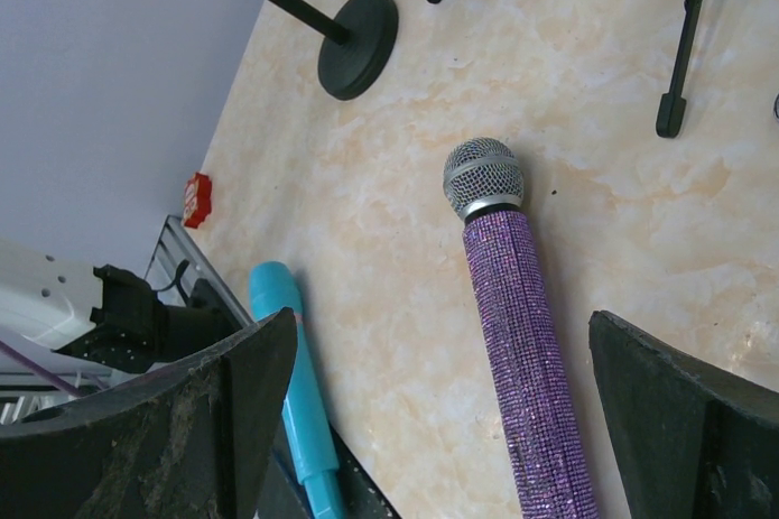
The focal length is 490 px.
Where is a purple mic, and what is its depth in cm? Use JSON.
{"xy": [524, 340], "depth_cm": 25.6}
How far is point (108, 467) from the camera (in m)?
0.067
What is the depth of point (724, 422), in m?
0.075
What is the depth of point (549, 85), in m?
0.320
